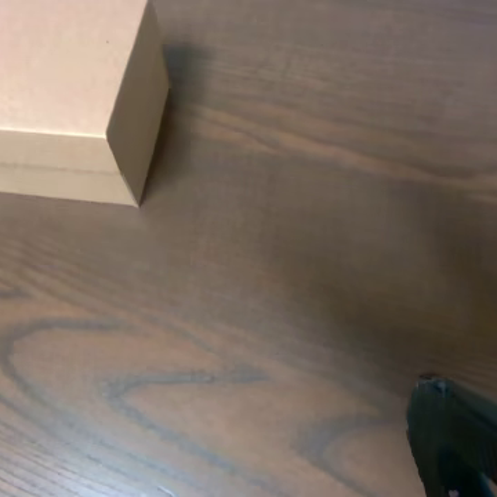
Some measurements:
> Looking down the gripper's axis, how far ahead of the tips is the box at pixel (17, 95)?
Estimated 248 mm.
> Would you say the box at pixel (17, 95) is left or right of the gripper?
Left.
